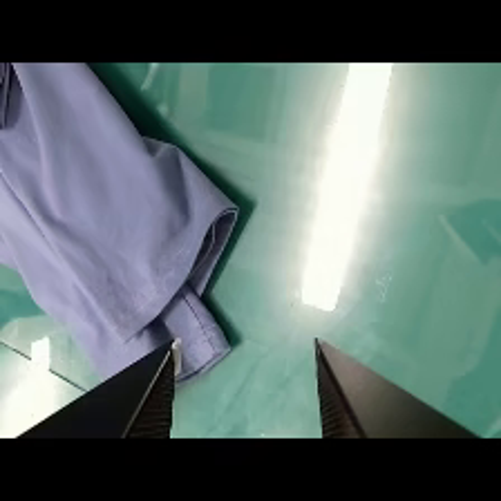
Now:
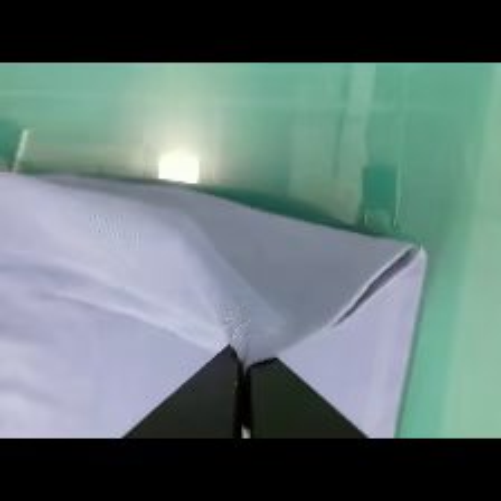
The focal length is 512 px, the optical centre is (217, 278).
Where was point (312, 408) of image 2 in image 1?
on the gripper
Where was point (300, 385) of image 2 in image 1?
on the gripper
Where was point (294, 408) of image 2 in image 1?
on the gripper
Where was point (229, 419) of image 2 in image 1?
on the gripper
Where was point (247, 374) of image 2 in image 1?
on the gripper
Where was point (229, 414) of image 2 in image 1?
on the gripper
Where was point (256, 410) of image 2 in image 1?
on the gripper
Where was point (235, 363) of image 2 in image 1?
on the gripper
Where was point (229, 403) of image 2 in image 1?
on the gripper
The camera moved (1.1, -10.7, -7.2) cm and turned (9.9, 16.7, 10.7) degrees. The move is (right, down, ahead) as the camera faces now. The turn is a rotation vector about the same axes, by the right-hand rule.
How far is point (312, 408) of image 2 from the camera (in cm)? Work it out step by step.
In image 1: it moves with the camera, so can't triangulate
Estimated depth ≈ 11.9 cm
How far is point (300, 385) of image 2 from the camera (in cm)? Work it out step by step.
In image 1: it moves with the camera, so can't triangulate
Estimated depth ≈ 13.2 cm
